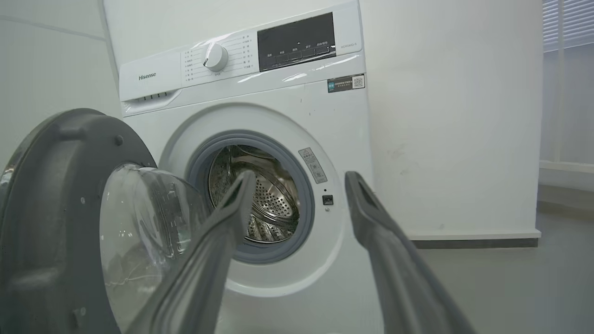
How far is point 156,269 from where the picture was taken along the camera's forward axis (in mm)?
291

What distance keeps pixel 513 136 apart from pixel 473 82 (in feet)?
0.85

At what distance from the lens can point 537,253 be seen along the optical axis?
0.87 metres

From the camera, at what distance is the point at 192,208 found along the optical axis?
0.42 meters

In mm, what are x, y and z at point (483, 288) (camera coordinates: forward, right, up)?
(765, 655, -427)

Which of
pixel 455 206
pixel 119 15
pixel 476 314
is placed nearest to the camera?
pixel 476 314

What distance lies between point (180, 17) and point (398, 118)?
113.7cm

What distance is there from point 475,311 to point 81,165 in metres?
1.02

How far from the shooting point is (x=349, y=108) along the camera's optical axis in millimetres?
420

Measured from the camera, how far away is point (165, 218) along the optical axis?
0.34 metres

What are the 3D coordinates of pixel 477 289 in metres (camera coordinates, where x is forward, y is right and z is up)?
(0.769, 0.635, -0.431)

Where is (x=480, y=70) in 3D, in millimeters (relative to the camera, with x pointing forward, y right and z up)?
(817, 683, 350)

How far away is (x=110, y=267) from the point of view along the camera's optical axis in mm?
246

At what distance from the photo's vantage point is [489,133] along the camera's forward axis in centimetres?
86.0

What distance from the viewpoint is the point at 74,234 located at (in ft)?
0.70

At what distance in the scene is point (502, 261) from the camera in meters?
0.87

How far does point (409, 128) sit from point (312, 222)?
664 mm

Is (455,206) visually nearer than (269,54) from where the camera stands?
No

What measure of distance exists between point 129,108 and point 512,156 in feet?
4.22

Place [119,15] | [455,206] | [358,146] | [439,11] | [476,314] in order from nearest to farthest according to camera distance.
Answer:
[358,146] < [476,314] < [439,11] < [455,206] < [119,15]

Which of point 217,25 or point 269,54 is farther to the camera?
point 217,25

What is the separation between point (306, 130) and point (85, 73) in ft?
4.34

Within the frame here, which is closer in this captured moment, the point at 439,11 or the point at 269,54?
the point at 269,54
